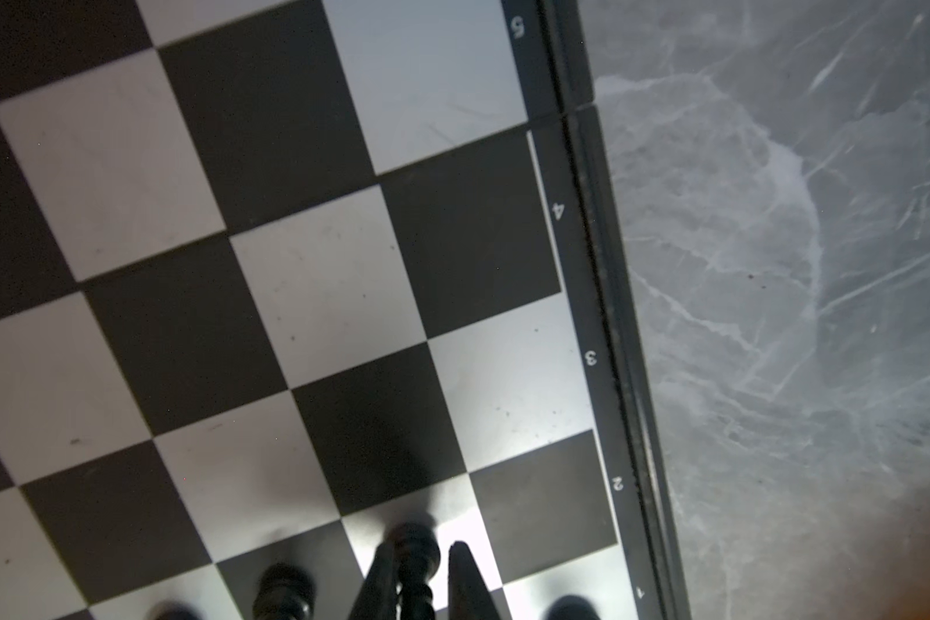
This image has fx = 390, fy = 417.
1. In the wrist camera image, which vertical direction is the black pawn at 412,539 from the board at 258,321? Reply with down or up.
down
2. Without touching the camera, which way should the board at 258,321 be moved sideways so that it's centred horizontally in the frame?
right
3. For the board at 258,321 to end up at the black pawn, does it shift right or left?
right
